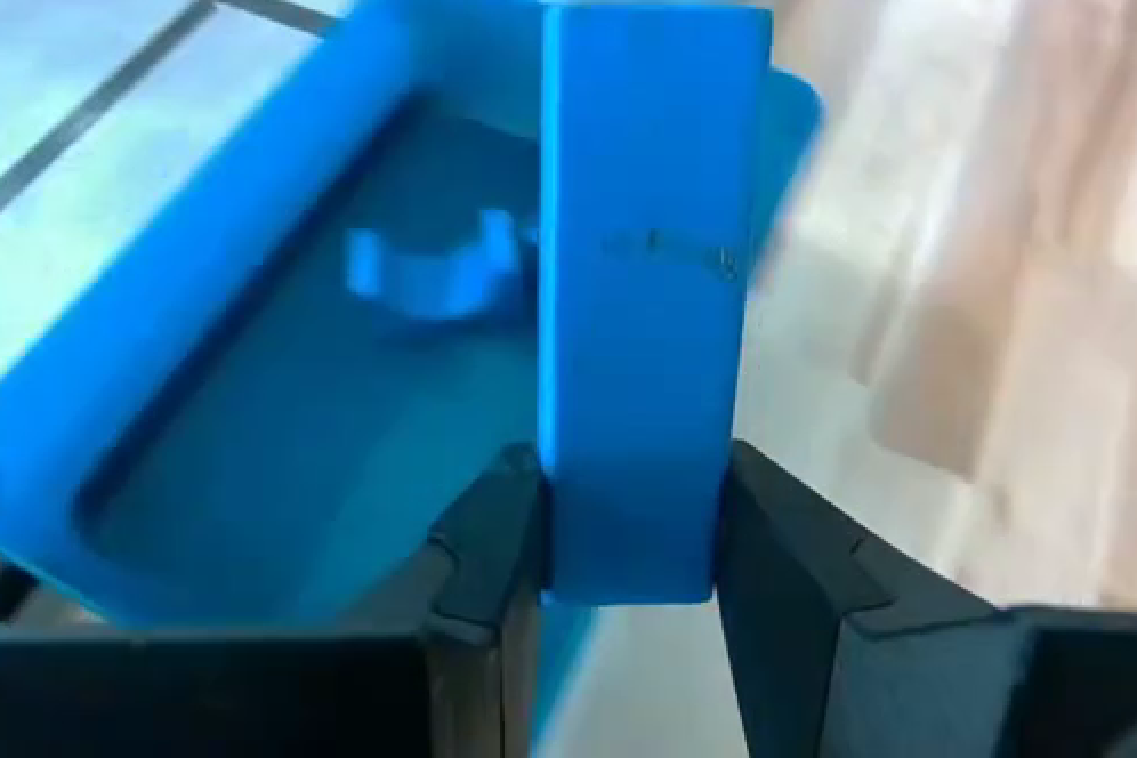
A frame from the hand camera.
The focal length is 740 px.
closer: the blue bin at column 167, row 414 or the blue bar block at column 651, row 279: blue bar block
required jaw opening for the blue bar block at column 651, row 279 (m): 0.024
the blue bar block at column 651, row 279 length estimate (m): 0.070
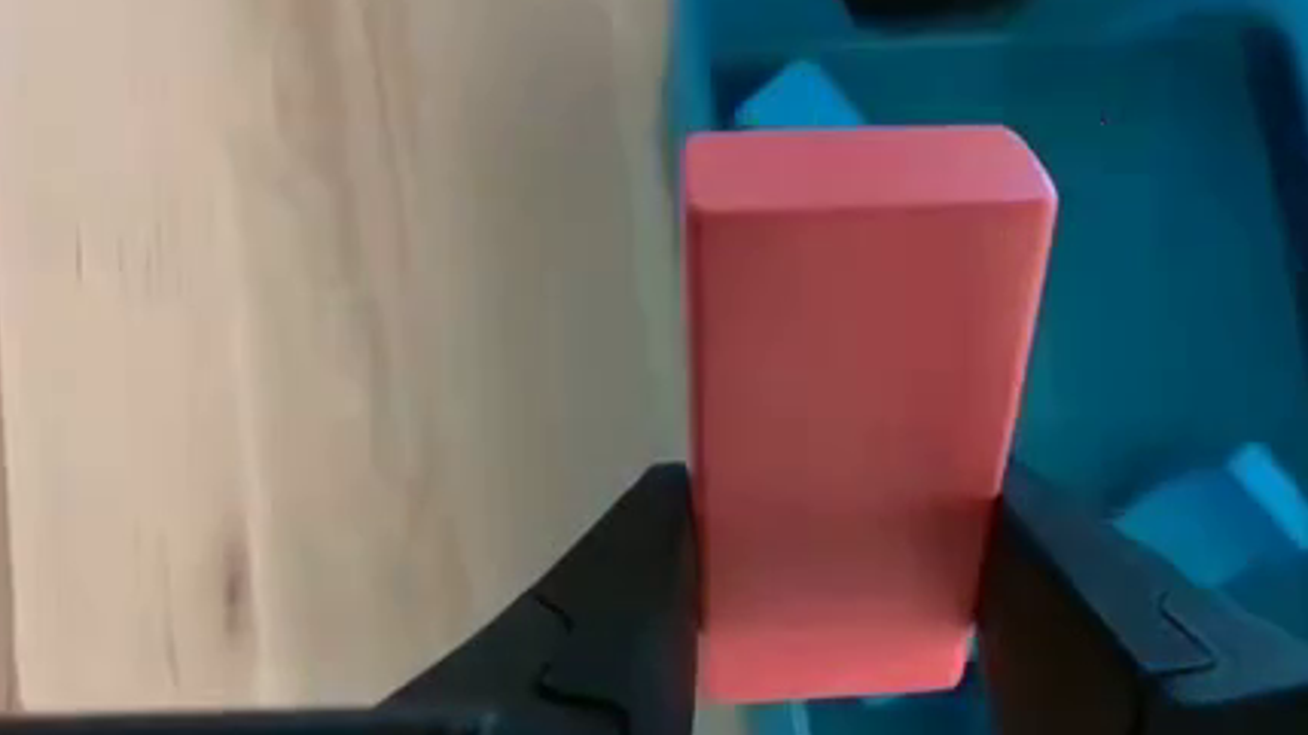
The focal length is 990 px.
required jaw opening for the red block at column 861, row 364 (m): 0.028
